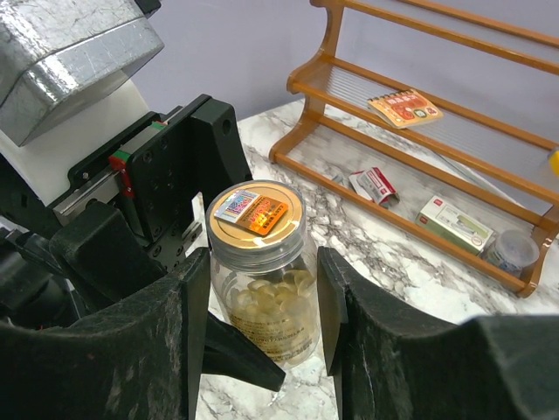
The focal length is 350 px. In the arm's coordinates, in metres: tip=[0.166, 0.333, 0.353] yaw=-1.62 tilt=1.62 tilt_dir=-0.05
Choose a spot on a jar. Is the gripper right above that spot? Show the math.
Jar: at (263, 275)
Spot straight below the gripper: (265, 253)
Gap right in the image ≈ -0.001 m
Gap up in the image ≈ -0.016 m
Image right, in the arm's axes = (cos(yaw), sin(yaw)) = (cos(-1.62), sin(-1.62)) = (-0.049, -0.999)
Image up, in the arm's axes = (-sin(yaw), cos(yaw)) = (0.999, -0.049)
Move = gap right × image right + gap up × image up = -0.001 × (-0.049, -0.999) + (-0.016) × (0.999, -0.049) = (-0.016, 0.002) m
New position = tip + move = (0.166, 0.333) + (-0.016, 0.002) = (0.150, 0.335) m
Distance to move = √((-0.016)² + 0.002²) = 0.016 m
Lined up (within 0.02 m)? 0.016 < 0.02, so yes
